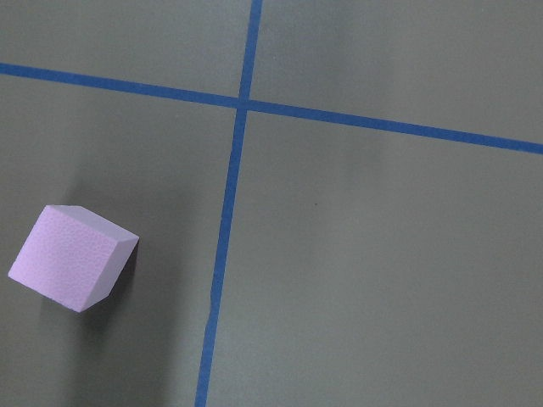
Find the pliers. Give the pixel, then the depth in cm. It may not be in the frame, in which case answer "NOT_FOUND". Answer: NOT_FOUND
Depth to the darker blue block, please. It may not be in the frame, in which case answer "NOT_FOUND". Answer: NOT_FOUND
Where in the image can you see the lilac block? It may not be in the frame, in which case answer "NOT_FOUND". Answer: (71,256)
